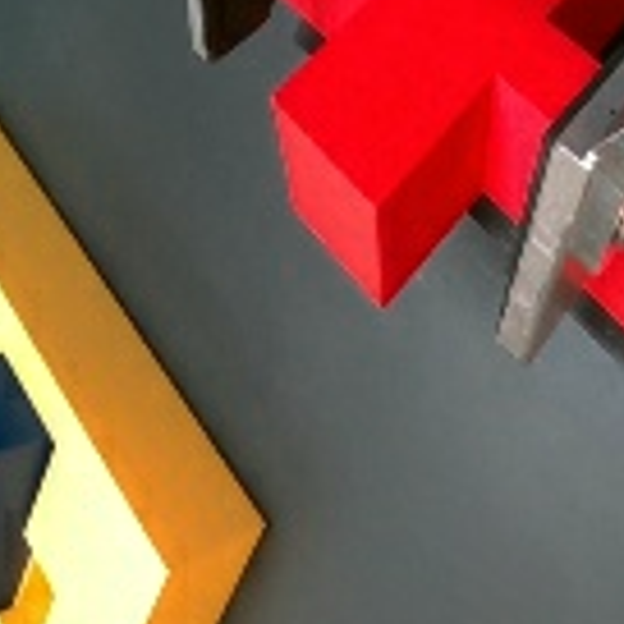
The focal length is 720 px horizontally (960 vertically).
The distance from the camera to the spot at x=433, y=117 is 14 cm.
The distance from the camera to the spot at x=341, y=474 is 25 cm.
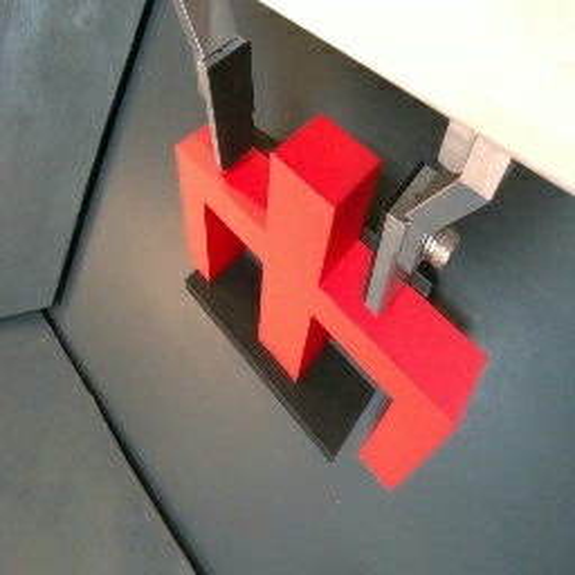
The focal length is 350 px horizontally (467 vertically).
The distance from the camera to the spot at x=178, y=528 is 28 cm.
The distance from the camera to the spot at x=457, y=544 is 19 cm.
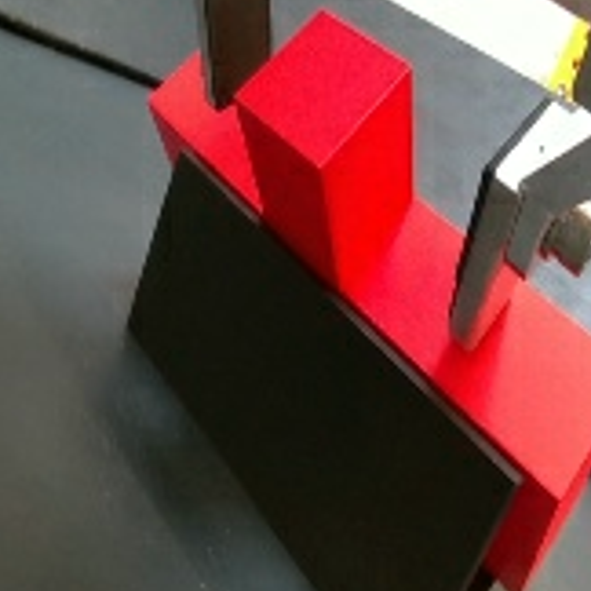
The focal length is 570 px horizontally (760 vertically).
The distance from the camera to the spot at x=468, y=348 is 13 cm.
The distance from the camera to the spot at x=228, y=60 is 15 cm.
